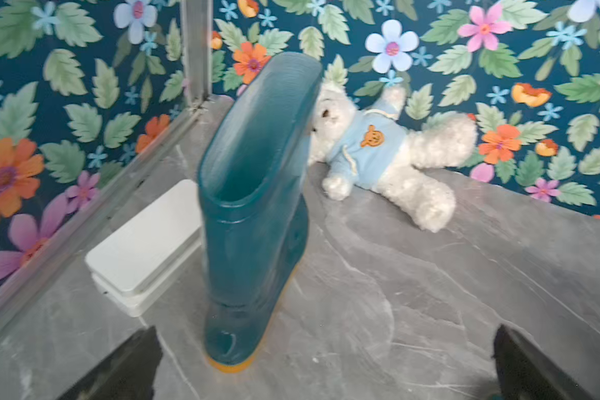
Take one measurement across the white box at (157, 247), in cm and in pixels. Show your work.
Actual size ≈ 7.7 cm
Opposite edges: (131, 218), (177, 269)
Size in pixels = √((177 - 131)² + (269 - 218)²) = 69 px
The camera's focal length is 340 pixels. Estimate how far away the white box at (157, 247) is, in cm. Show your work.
Depth = focal length · actual size / size in pixels = 340 · 7.7 / 69 = 37.9 cm
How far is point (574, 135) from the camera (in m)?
0.625
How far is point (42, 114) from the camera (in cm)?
40.0
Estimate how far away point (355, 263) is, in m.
0.475
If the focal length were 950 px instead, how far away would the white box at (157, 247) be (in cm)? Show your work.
Depth = focal length · actual size / size in pixels = 950 · 7.7 / 69 = 106.0 cm
